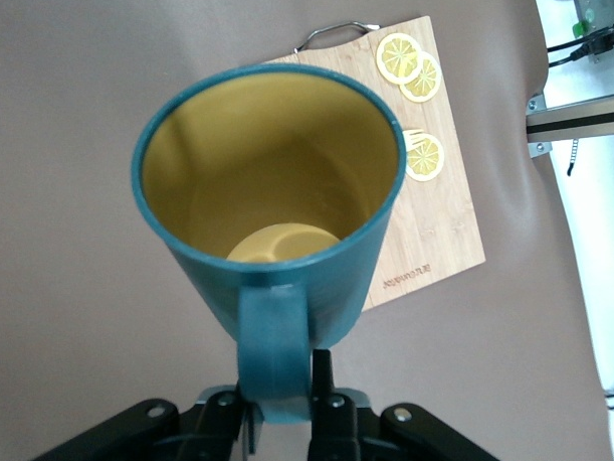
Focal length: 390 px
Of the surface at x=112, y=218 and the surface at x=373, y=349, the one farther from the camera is the surface at x=373, y=349.
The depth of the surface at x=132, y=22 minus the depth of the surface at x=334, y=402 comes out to 312 mm.
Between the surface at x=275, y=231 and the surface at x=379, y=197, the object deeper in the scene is the surface at x=275, y=231.
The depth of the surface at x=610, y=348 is 626 mm.
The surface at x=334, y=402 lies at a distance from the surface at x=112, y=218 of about 412 mm.
